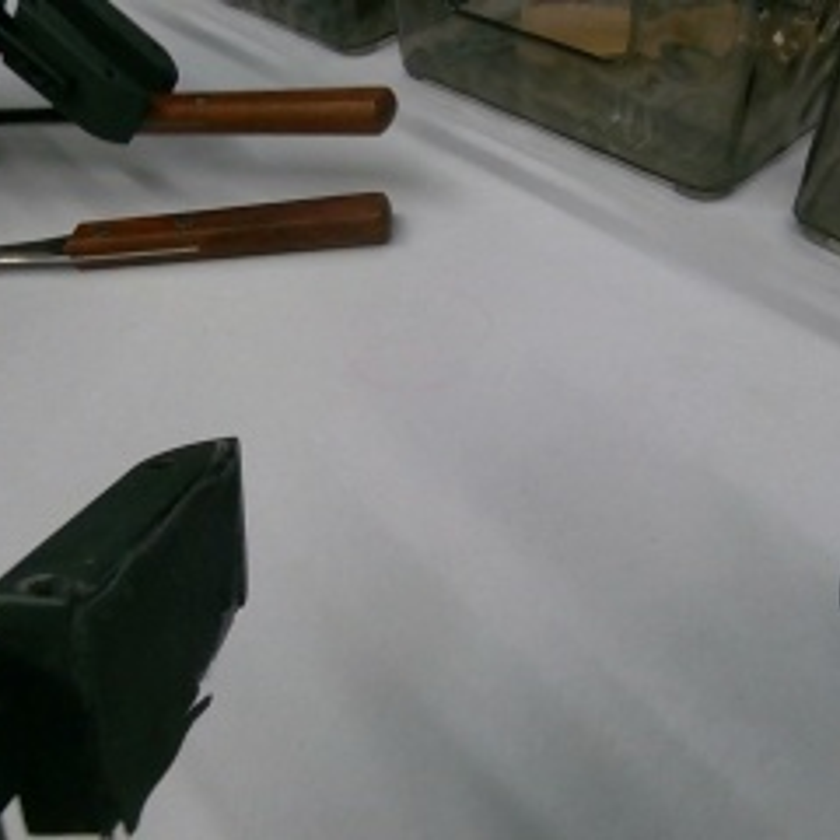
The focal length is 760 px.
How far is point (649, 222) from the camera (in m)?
0.223
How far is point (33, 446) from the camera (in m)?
0.186
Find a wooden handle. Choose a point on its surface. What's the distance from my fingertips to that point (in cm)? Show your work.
Where the fingertips would meet: at (528, 464), depth ≈ 11.2 cm
Wooden handle: at (341, 218), depth ≈ 22.3 cm
Forward = object depth - fingertip depth = 22.3 - 11.2 = 11.1 cm
Right of the fingertips ≈ -4.6 cm
Down from the fingertips ≈ -6.6 cm
Distance = √(forward² + right² + down²) = √(11.1² + (-4.6)² + (-6.6)²) = 13.7 cm
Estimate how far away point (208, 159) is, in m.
0.271
